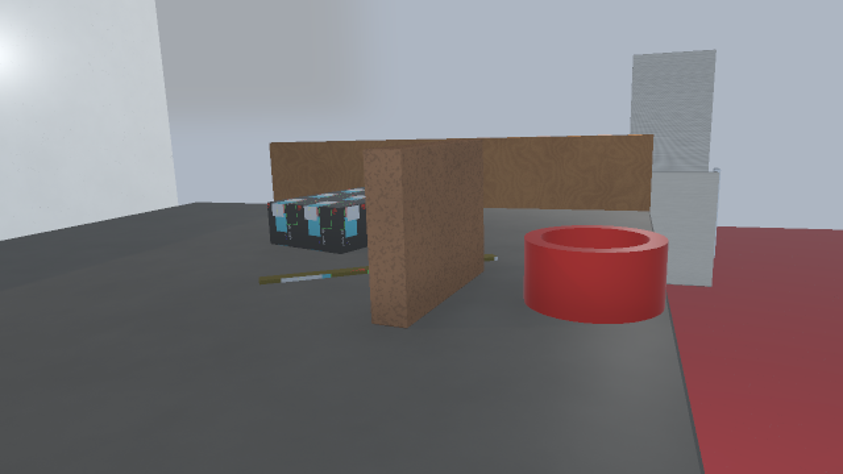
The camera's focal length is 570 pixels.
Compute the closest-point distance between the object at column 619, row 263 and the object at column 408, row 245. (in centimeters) about 5 cm
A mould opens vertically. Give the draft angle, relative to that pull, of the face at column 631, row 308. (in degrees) about 0°
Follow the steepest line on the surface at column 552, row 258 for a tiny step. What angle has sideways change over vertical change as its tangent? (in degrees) about 0°
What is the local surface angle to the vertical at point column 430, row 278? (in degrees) about 0°
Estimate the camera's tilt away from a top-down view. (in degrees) about 79°
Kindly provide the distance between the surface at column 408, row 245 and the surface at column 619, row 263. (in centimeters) about 14 cm
